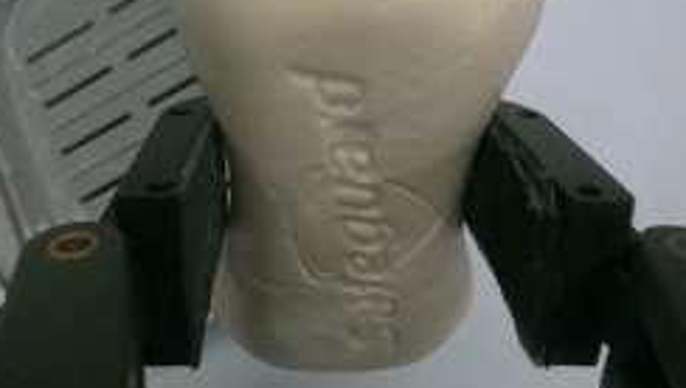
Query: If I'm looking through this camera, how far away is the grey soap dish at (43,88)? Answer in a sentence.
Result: From where the picture was taken, the grey soap dish at (43,88) is about 7.0 in away.
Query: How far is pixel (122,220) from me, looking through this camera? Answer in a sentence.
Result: The estimated depth of pixel (122,220) from the camera is 3.0 in.
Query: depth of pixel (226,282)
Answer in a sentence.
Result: Pixel (226,282) appears at a camera distance of 4.2 in.
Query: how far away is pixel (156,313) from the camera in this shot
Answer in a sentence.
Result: The camera's distance to pixel (156,313) comes out to 3.2 in.
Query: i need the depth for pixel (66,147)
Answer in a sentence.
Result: The camera's distance to pixel (66,147) comes out to 7.0 in.
